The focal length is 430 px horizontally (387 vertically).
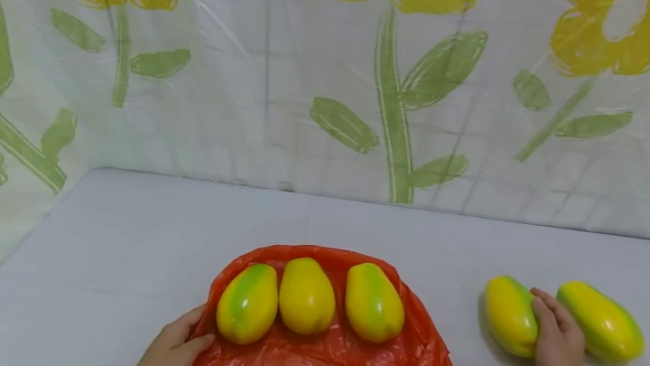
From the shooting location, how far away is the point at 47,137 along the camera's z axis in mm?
591

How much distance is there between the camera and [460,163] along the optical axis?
2.121 ft

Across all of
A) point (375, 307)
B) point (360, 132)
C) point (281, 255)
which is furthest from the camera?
point (360, 132)

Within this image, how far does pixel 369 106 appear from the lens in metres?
0.588

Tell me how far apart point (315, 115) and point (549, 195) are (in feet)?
1.270

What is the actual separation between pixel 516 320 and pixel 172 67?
56.3 centimetres

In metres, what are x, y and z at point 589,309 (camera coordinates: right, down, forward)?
(0.316, 0.167, 0.528)

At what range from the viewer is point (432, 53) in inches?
20.82

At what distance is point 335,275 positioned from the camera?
0.566 meters

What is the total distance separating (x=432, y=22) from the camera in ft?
1.648

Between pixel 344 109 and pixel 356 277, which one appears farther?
pixel 344 109

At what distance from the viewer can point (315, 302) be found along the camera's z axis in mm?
504

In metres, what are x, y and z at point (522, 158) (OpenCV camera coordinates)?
(0.286, -0.040, 0.620)

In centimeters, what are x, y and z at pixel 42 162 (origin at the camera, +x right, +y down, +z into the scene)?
(-39.5, -3.1, 59.1)

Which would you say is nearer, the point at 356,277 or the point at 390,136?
the point at 356,277

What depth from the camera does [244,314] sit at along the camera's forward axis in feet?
1.583

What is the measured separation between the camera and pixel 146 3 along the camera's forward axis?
514mm

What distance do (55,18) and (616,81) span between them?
70.5 cm

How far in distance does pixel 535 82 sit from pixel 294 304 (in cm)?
42.4

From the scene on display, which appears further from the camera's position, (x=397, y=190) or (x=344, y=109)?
(x=397, y=190)

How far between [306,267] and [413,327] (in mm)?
147

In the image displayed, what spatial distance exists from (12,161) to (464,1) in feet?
1.940

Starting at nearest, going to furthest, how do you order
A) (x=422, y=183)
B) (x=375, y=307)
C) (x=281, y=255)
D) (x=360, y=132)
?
(x=375, y=307) → (x=281, y=255) → (x=360, y=132) → (x=422, y=183)
